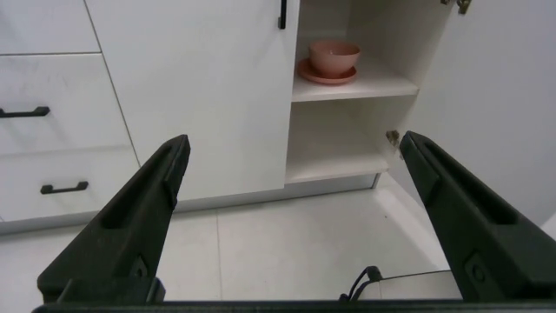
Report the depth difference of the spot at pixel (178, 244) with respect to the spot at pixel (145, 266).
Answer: 75.3cm
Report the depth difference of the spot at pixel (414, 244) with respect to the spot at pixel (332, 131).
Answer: -19.8cm
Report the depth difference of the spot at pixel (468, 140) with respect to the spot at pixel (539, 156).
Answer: 12.2cm
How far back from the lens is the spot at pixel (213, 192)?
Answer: 83.4cm
